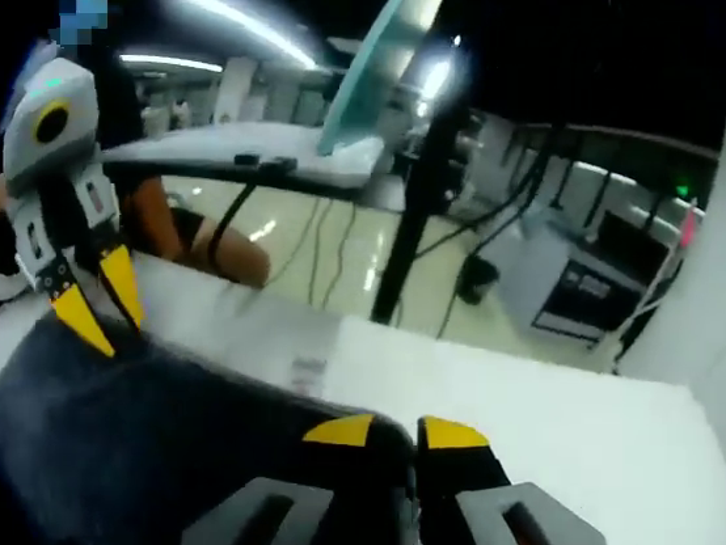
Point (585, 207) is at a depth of 290 cm.
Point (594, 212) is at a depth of 272 cm.
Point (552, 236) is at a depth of 152 cm.
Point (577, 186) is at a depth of 307 cm.
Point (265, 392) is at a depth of 15 cm.
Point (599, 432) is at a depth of 17 cm.
